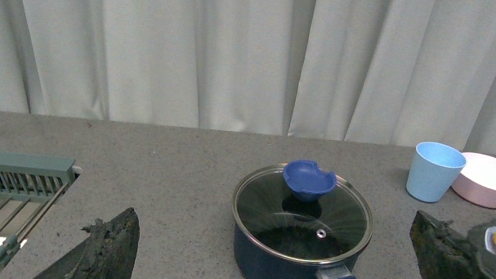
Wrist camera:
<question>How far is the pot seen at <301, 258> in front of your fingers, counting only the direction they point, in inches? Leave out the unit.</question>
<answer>6.2</answer>
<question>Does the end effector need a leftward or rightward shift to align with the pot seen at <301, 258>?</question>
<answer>right</answer>
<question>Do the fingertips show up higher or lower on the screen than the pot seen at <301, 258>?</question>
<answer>higher</answer>
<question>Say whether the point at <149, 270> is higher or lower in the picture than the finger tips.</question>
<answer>lower</answer>
